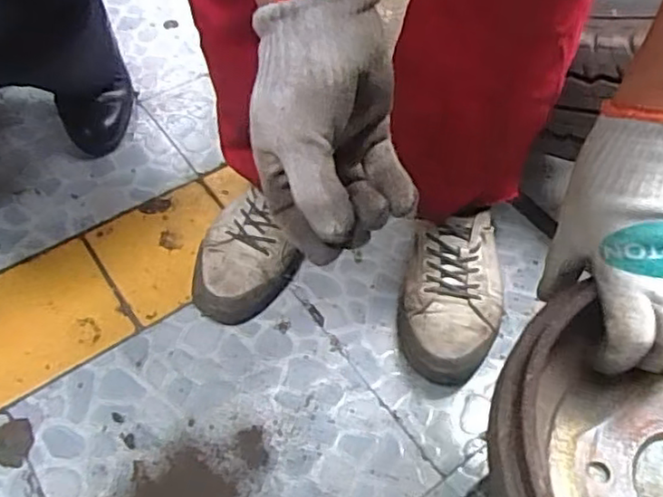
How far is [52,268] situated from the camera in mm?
711

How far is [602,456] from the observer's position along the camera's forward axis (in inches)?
15.80

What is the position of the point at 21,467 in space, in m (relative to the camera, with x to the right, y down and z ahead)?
(-0.282, 0.198, 0.592)

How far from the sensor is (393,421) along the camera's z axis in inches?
25.07

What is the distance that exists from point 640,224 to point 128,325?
510mm

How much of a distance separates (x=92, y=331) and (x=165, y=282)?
0.09 metres

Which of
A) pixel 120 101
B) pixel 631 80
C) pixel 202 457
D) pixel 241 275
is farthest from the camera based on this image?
pixel 120 101

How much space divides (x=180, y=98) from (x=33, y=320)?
364 millimetres

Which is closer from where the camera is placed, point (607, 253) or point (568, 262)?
point (607, 253)

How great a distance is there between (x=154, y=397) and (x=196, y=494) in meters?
0.10

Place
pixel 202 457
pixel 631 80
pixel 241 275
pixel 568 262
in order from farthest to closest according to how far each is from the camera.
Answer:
pixel 241 275
pixel 202 457
pixel 568 262
pixel 631 80

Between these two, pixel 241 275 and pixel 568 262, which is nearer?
pixel 568 262

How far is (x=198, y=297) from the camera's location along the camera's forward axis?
66.9 centimetres

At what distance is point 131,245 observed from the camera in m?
0.73

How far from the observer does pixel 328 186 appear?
1.196 feet

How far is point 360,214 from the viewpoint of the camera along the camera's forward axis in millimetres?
385

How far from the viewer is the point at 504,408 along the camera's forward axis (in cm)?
36.6

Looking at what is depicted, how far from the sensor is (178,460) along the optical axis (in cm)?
60.3

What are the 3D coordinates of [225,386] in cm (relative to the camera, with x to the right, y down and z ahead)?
(-10.6, 13.6, 64.6)

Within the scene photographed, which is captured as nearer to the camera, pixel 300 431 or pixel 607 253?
pixel 607 253

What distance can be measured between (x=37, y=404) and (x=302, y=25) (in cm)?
47.2

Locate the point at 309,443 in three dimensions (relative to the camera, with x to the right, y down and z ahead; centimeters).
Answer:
(-2.1, 18.5, 61.9)

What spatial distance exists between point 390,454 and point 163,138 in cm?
49.0
